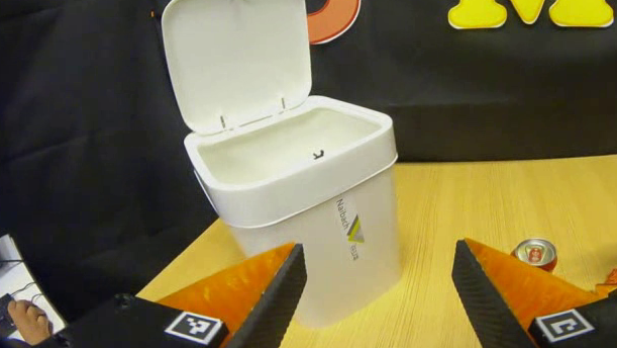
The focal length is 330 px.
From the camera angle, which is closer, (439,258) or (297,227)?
(297,227)

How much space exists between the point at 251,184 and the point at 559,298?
0.717 ft

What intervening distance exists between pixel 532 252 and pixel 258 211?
1.009ft

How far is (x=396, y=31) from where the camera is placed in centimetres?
53.5

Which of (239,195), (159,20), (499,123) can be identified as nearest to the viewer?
(239,195)

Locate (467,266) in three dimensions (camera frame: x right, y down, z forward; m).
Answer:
(0.064, 0.048, 0.121)

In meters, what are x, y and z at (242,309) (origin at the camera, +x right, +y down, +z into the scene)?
(-0.025, 0.054, 0.103)

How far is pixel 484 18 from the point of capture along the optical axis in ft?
1.482

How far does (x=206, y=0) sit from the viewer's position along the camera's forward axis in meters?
0.302

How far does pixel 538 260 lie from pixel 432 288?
0.167 meters

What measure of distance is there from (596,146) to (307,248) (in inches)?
26.33

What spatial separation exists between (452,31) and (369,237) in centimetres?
44.4

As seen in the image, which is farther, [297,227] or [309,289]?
[309,289]

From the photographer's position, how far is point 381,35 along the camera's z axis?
1.808ft

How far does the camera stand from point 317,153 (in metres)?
0.474

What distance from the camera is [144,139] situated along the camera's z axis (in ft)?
2.516

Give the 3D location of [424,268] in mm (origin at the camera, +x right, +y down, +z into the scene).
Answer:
(167, 171, 457)

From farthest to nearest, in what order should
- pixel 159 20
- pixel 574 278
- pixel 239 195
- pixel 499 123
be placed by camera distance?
pixel 159 20 > pixel 499 123 > pixel 574 278 > pixel 239 195

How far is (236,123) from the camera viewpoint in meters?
0.400

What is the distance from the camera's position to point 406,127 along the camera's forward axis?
64.9cm

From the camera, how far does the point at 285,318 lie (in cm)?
12.3

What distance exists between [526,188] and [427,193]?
0.206 m

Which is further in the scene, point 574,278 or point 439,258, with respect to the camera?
point 439,258
